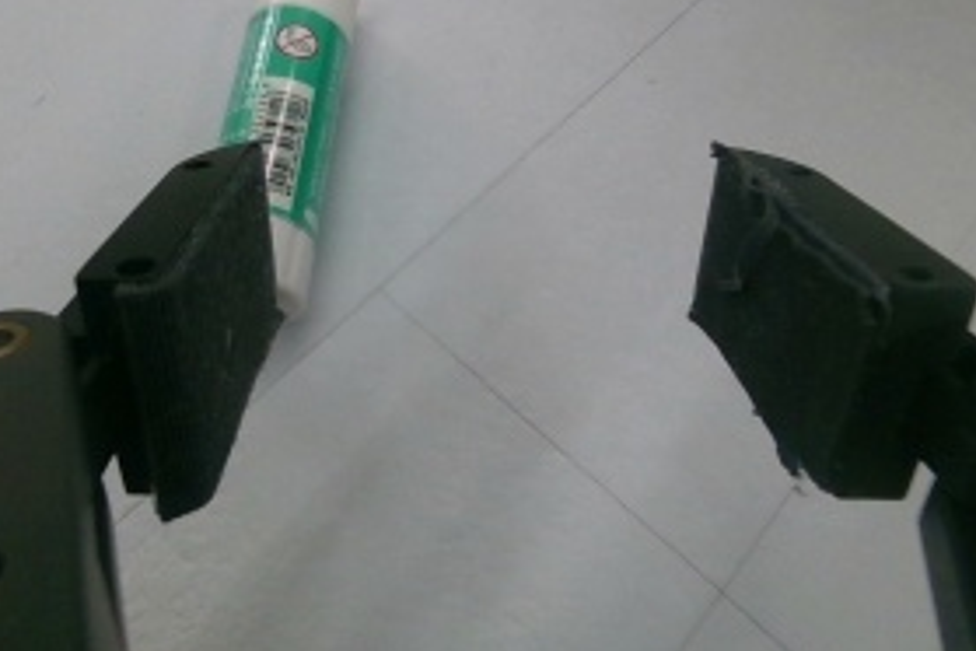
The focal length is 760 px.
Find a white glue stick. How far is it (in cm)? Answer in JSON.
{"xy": [299, 29], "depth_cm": 17.3}
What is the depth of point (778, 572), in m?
0.145
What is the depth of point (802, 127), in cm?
19.6
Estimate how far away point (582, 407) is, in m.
0.159
